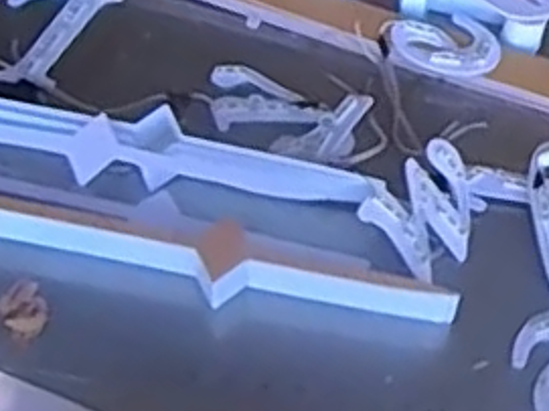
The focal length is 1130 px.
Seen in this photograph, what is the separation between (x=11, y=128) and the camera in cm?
91.0

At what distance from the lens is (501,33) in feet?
3.232

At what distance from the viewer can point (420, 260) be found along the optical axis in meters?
0.851

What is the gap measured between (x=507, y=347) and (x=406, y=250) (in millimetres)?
103

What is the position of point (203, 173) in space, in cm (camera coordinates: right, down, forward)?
(-5.6, -2.6, 89.2)

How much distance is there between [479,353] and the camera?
820 mm

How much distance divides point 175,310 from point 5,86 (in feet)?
0.865

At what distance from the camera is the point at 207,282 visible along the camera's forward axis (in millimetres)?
841

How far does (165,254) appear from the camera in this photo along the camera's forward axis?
0.852m

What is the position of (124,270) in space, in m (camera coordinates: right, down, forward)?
(-0.112, 0.048, 0.852)

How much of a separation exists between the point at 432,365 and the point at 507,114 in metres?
0.242

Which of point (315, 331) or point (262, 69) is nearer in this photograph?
point (315, 331)

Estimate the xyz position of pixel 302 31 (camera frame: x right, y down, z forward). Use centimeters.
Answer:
(2.5, -15.6, 100.5)

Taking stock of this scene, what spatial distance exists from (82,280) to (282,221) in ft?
0.523

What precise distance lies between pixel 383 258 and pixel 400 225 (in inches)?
1.50

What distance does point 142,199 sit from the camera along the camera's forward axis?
896mm

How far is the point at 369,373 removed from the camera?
2.689 ft

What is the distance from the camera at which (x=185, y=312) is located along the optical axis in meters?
0.847

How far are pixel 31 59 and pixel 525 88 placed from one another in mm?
429
